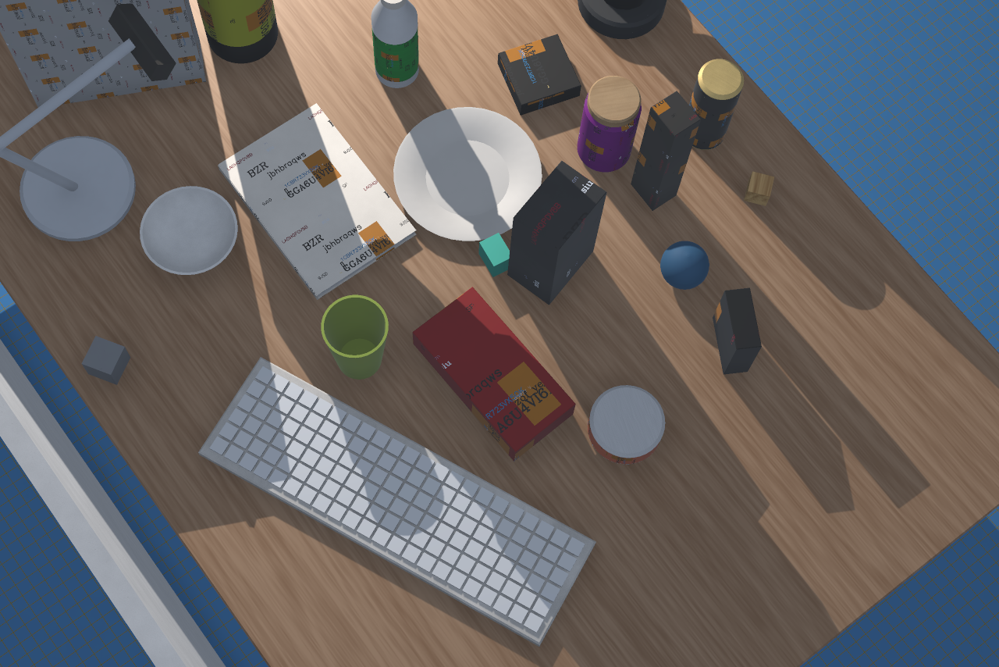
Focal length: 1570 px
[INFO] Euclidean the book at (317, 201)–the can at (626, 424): 0.5 m
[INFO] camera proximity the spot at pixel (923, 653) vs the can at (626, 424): the can at (626, 424)
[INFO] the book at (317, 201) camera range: 1.9 m
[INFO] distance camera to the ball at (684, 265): 1.8 m
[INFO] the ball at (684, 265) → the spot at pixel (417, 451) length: 0.4 m
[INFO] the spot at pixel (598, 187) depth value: 1.7 m
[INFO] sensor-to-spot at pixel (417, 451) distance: 1.8 m
